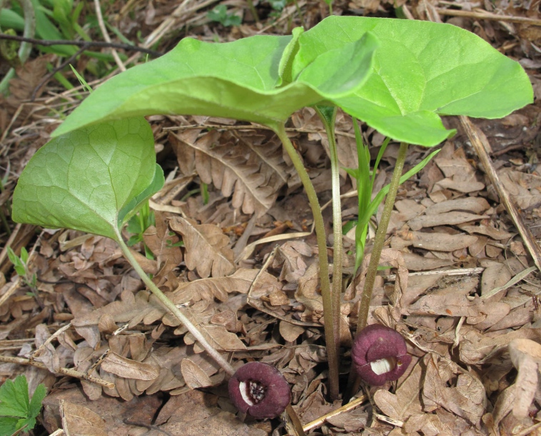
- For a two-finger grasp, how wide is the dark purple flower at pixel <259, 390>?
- 0.8 in.
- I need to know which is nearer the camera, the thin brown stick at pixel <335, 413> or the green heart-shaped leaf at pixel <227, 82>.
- The green heart-shaped leaf.
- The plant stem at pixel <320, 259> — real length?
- 3.6 in.
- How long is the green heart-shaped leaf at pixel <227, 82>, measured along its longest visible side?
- 3.6 in.
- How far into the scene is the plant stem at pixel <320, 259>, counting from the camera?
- 9.3 in.
